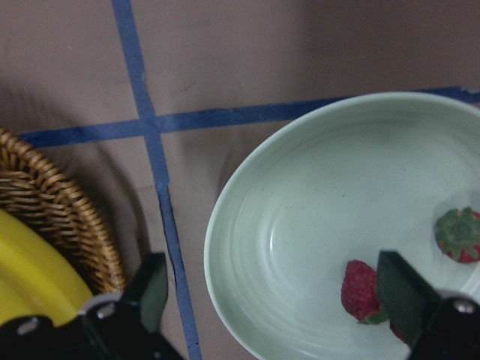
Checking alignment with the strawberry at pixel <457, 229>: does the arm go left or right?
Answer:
right
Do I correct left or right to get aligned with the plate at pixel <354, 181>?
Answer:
right
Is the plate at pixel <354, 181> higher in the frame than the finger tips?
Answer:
yes
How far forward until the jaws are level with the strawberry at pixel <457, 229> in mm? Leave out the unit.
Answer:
50
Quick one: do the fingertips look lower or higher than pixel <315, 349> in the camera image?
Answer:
higher
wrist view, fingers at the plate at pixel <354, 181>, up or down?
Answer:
up
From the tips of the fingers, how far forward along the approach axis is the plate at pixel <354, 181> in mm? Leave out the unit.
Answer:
51
